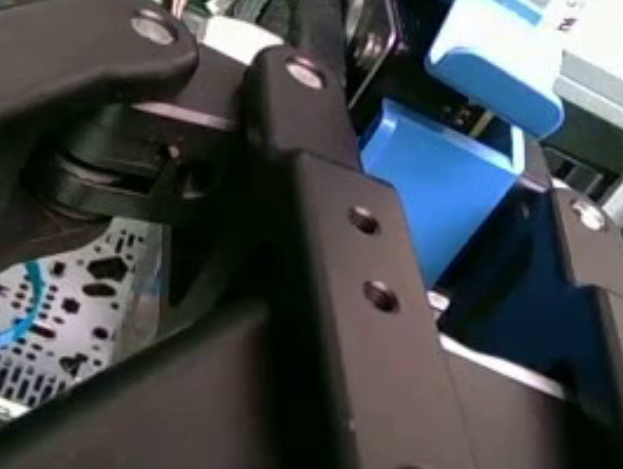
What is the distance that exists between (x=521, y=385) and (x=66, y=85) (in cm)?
5.4

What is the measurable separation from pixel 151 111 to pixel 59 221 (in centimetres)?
1.7

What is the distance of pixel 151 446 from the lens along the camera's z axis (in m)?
0.068

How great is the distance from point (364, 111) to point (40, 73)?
5.1 centimetres

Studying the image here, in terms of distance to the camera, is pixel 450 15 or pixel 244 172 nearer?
pixel 244 172

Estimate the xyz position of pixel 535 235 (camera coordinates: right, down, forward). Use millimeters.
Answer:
(29, 0, 123)

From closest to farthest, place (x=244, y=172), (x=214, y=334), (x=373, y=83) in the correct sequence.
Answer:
1. (x=214, y=334)
2. (x=244, y=172)
3. (x=373, y=83)

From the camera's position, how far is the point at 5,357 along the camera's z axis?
43.6cm

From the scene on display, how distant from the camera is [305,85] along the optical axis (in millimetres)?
111

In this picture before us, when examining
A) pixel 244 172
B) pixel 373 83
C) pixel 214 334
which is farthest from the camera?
pixel 373 83

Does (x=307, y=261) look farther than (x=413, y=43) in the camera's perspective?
No

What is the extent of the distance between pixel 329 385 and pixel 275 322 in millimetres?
13

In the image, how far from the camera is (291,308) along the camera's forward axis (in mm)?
81

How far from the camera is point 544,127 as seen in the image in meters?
0.132

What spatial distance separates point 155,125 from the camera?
0.101 metres

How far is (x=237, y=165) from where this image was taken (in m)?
0.108

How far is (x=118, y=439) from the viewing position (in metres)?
0.067

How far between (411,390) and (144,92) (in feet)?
0.148

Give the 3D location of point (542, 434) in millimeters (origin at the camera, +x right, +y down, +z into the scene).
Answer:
(21, 18, 88)

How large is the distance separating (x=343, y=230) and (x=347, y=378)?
19 mm

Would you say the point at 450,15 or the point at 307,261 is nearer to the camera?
the point at 307,261

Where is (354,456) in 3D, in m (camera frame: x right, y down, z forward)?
(0.003, 0.015, 0.066)

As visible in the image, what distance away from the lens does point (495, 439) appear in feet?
0.279
